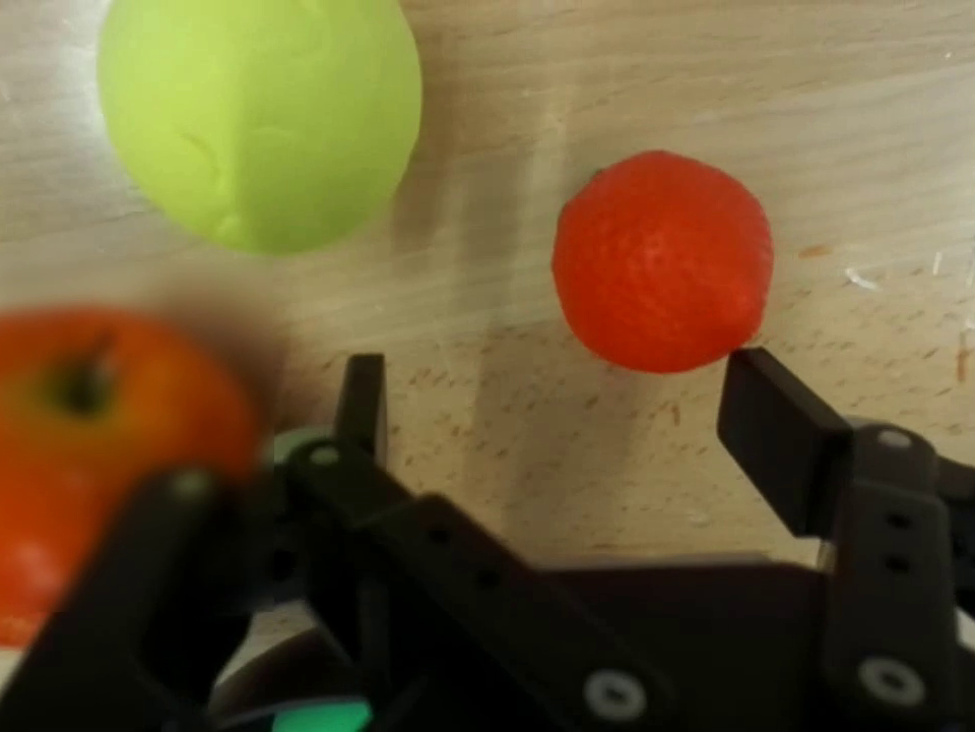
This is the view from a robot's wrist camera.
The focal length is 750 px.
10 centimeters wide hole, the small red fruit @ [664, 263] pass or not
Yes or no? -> Yes
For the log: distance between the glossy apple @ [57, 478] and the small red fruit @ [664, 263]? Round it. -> 12 centimeters
